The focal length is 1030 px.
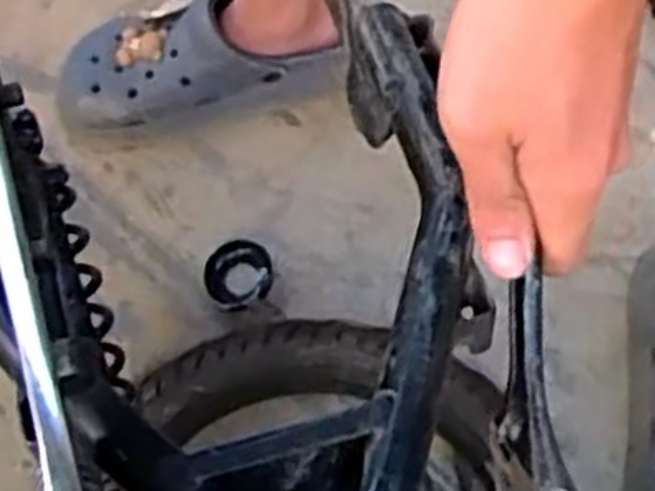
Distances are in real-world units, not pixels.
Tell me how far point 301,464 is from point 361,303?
414 millimetres

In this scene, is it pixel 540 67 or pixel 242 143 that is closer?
pixel 540 67

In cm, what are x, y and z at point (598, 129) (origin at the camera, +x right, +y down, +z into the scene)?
(8.6, -3.7, 33.0)

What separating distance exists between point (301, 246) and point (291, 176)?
0.06m

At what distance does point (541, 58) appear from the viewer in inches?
12.40

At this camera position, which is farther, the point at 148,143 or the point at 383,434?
the point at 148,143

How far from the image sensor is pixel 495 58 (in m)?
0.32

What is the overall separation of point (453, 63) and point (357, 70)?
19.1 cm

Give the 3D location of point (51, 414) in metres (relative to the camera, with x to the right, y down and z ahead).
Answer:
(-0.089, 0.054, 0.333)

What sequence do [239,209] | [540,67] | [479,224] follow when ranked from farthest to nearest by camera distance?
[239,209] > [479,224] > [540,67]

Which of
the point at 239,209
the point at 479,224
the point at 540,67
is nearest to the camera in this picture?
the point at 540,67

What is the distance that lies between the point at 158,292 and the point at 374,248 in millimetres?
175

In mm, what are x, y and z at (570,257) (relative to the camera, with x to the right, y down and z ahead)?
(84, 4, 359)

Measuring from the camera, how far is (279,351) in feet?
2.40

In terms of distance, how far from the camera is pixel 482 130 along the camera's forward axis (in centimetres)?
32.5

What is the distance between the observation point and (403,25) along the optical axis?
0.49 m

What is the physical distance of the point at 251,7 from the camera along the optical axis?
31.16 inches

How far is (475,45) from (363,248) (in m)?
0.51

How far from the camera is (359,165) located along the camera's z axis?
85.1 centimetres

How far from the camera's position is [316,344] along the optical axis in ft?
2.40

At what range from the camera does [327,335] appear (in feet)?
2.40

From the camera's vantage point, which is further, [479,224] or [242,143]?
[242,143]

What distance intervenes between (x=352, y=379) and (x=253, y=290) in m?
0.11
